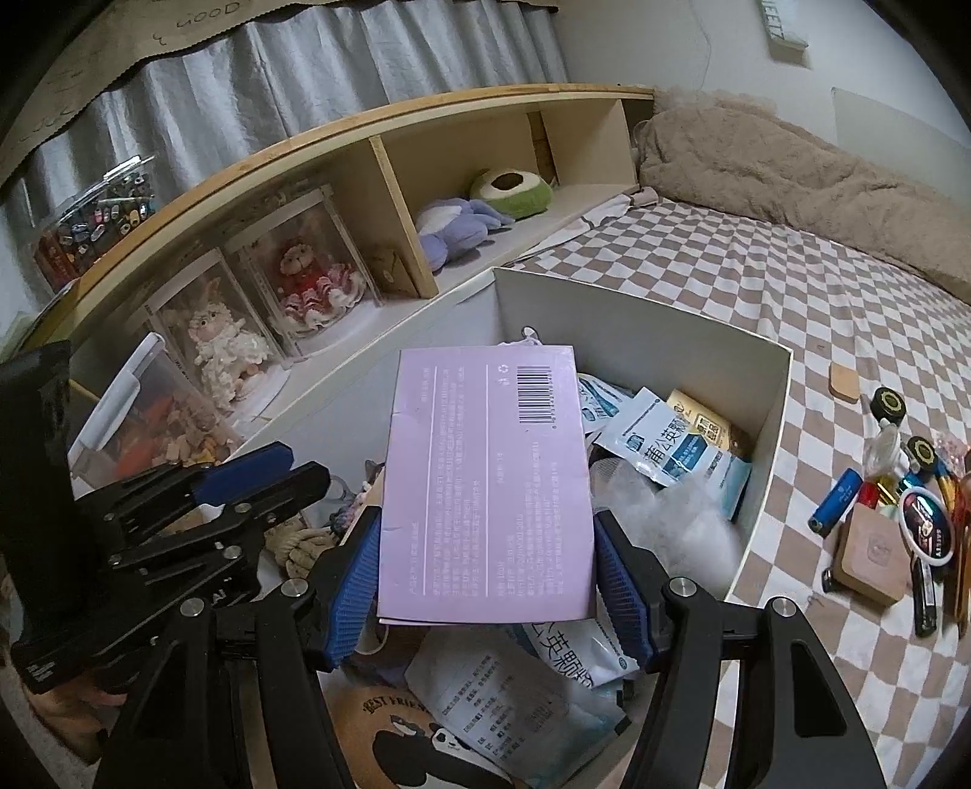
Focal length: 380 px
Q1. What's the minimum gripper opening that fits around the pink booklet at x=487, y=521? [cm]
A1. 6.2 cm

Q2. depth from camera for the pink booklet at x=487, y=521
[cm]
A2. 10.6 cm

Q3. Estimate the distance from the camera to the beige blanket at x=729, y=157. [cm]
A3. 56.5 cm

